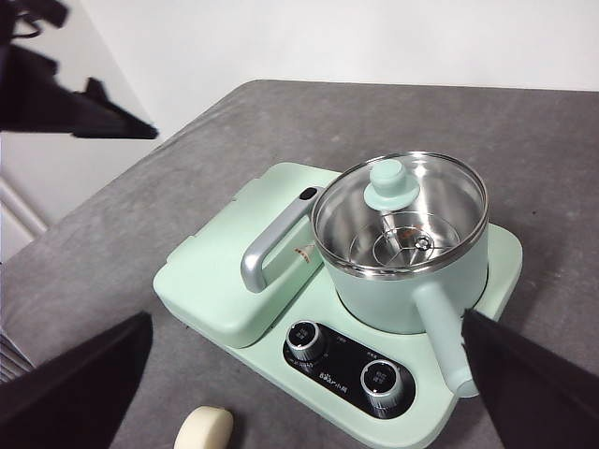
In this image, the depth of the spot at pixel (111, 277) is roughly 0.669 m.
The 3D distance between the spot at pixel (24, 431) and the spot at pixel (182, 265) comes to 0.433 m.
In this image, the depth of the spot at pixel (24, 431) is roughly 0.075 m.
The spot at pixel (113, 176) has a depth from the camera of 1.575 m.
